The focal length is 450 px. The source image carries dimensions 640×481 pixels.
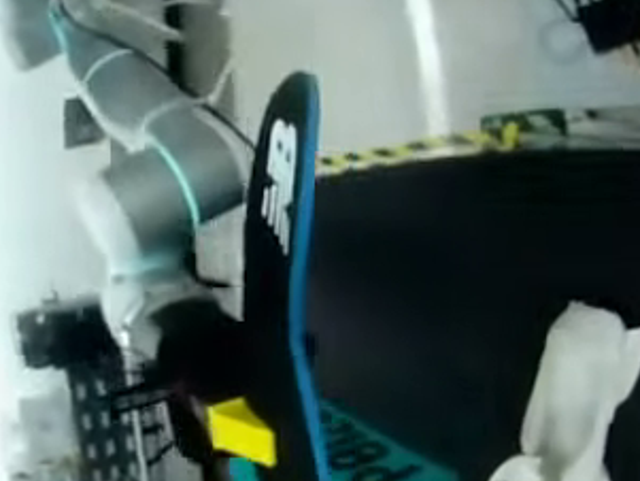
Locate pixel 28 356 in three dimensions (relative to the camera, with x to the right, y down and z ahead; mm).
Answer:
(-1720, 646, 2198)

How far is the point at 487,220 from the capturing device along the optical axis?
19.68 inches

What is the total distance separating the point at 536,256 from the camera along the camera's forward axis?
0.448 meters

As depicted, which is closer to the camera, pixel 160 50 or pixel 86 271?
pixel 86 271

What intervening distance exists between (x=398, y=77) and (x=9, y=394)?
3.016 m

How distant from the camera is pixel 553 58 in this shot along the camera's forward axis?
105.4 cm

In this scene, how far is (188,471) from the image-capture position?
313.0 centimetres

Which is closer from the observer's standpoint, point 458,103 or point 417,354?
point 417,354

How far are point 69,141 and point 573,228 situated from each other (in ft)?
9.530

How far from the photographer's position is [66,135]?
8.376ft

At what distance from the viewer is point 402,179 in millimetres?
606

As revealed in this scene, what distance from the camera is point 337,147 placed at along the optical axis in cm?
193.8

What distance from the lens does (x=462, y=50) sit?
134.4 cm

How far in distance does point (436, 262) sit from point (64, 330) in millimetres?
2407

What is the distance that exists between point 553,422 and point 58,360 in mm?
2635

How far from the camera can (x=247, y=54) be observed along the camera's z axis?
245.3 centimetres

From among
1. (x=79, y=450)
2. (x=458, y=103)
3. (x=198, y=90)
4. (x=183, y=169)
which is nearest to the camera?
(x=183, y=169)

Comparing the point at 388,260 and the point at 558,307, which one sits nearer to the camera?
the point at 558,307

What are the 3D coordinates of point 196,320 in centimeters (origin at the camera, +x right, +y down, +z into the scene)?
(-9.1, 5.9, 32.0)

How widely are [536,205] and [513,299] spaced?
4.17 inches

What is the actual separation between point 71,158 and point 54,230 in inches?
20.26

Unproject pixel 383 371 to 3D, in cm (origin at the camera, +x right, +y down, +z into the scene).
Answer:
(10.0, 18.9, 64.8)

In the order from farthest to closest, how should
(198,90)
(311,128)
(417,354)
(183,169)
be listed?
1. (198,90)
2. (417,354)
3. (183,169)
4. (311,128)
